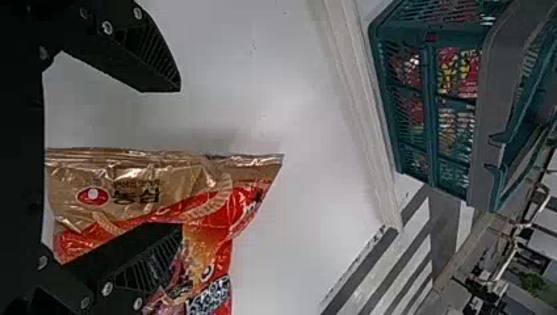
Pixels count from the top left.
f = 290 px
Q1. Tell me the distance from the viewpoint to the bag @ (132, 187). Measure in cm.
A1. 18.1

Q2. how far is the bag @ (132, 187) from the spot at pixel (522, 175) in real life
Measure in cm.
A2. 53.1

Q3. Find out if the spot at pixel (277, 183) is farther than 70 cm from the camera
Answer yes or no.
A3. no

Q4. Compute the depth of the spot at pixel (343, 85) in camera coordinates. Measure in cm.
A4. 33.5

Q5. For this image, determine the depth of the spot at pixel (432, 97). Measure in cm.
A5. 33.6

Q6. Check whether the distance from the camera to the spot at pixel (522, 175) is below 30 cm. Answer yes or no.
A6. no

